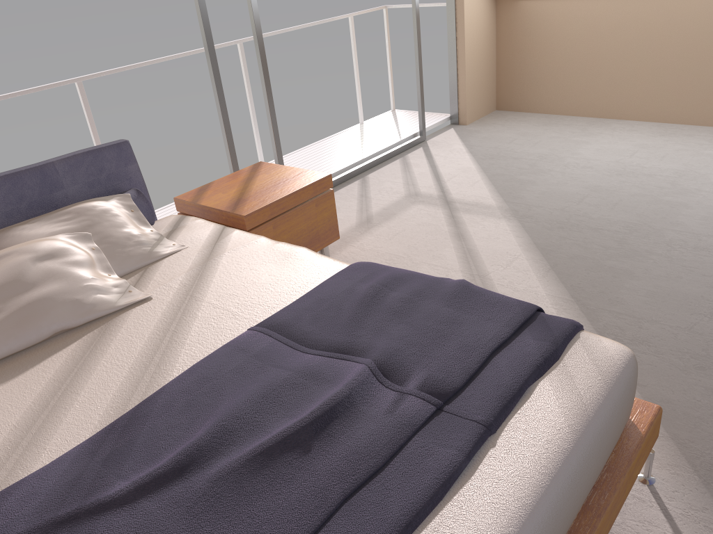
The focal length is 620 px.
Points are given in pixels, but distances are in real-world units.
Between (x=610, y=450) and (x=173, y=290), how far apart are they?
1.56 meters

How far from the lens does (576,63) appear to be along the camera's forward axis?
5.56 m

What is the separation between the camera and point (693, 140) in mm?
4844

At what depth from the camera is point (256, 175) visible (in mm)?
3407

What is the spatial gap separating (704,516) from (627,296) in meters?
1.29

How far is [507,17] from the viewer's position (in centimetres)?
578

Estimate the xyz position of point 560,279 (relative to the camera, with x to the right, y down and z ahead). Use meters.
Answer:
(1.05, 0.07, 3.18)

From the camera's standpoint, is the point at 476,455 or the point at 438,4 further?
the point at 438,4

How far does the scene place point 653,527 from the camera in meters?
1.85

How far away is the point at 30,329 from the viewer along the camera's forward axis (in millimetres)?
2012

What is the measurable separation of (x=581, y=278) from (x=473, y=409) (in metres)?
1.88

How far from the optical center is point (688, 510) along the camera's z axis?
1.89 m

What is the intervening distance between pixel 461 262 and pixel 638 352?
1119 mm

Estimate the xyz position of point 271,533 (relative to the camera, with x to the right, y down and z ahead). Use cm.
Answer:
(-17, 54, 125)

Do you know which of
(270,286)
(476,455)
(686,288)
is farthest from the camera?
(686,288)

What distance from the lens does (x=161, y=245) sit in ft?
8.61

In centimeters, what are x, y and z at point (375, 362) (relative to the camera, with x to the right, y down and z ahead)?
(5, 26, 168)

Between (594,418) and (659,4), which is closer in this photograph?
(594,418)

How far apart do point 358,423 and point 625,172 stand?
11.9 ft

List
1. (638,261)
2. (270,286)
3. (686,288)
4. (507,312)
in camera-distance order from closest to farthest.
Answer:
1. (507,312)
2. (270,286)
3. (686,288)
4. (638,261)

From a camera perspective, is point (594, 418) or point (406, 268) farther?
point (406, 268)

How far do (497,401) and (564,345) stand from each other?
33cm

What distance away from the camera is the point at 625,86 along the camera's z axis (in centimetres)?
538
